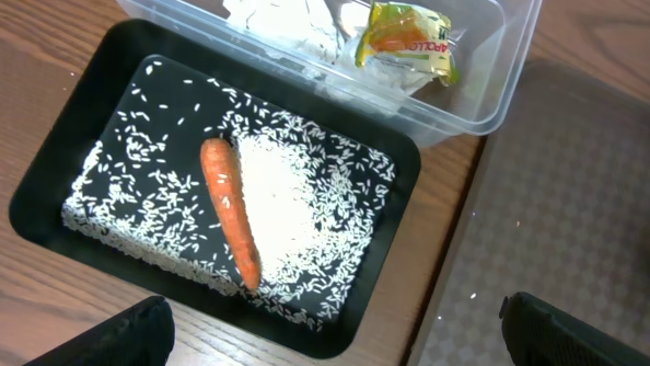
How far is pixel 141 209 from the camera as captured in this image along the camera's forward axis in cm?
30.5

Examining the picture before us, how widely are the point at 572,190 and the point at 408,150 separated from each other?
0.177 meters

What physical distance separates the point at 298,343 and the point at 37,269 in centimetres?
22.4

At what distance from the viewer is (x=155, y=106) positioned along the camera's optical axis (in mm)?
318

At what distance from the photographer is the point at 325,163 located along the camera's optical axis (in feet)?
1.049

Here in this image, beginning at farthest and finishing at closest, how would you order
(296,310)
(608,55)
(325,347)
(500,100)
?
(608,55), (296,310), (325,347), (500,100)

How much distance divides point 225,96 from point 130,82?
0.276ft

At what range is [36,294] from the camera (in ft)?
0.963

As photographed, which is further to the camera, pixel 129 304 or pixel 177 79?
pixel 177 79

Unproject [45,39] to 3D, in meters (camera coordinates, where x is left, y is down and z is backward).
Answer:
(0.250, -0.128, -0.324)

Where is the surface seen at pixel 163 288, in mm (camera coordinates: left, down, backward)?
(127, 84, -282)

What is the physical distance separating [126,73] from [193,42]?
0.239 ft

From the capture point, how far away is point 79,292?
0.296 meters

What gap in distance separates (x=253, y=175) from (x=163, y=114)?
0.096 meters

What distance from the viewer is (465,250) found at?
319 millimetres

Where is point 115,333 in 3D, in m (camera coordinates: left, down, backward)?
(0.043, 0.031, -0.073)

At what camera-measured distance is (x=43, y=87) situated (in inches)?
12.51

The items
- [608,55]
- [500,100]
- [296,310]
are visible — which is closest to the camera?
[500,100]

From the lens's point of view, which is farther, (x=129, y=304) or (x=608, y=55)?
(x=608, y=55)

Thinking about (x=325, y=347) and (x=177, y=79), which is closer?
(x=325, y=347)

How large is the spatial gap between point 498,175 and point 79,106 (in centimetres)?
36.5

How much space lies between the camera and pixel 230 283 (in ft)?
0.987

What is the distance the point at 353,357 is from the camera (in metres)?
0.302
